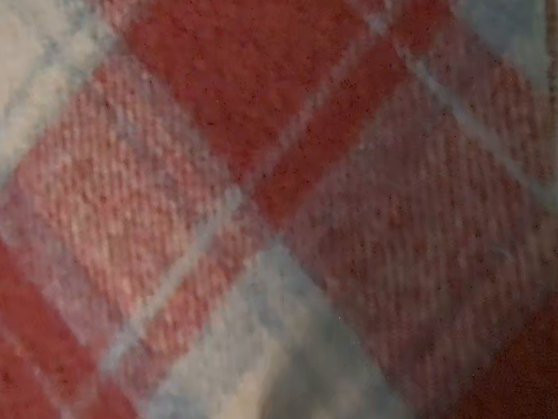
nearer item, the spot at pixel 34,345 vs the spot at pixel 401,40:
the spot at pixel 401,40
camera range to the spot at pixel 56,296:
4.8 inches
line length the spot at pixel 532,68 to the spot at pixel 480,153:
0.7 inches
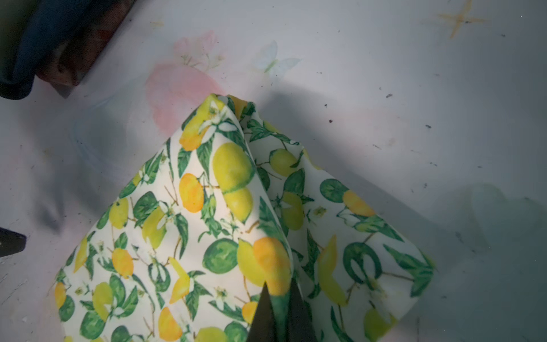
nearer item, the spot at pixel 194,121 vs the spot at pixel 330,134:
the spot at pixel 194,121
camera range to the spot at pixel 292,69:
7.0 inches
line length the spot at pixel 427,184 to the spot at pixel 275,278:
4.5 inches
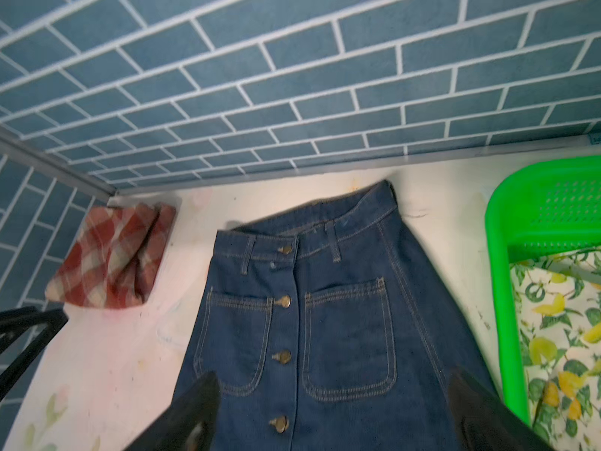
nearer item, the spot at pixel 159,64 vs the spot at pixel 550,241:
the spot at pixel 550,241
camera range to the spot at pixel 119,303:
19.9 inches
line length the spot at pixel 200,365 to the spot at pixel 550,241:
20.5 inches
